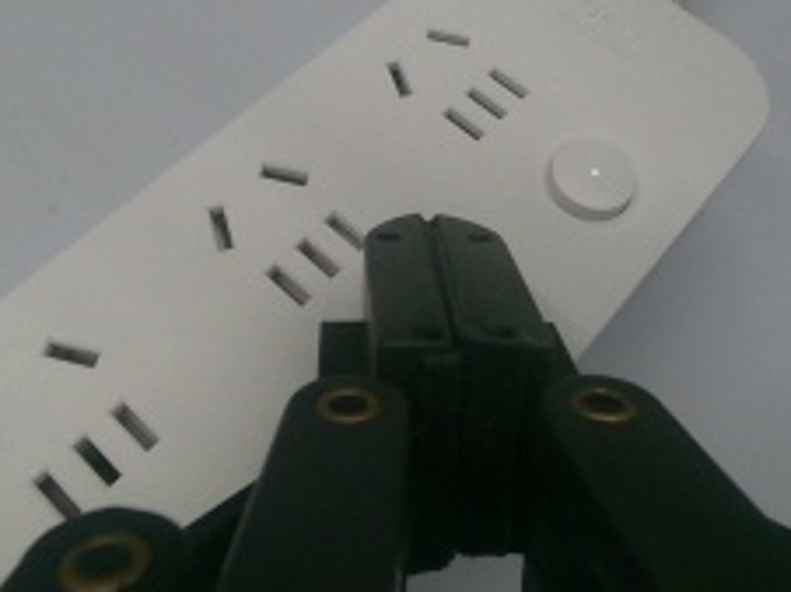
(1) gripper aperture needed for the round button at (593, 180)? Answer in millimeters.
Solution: 15 mm
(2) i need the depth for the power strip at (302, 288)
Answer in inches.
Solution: 4.5 in
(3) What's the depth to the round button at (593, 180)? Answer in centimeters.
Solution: 12.4 cm
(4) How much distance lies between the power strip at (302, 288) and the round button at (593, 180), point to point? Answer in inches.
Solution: 2.0 in
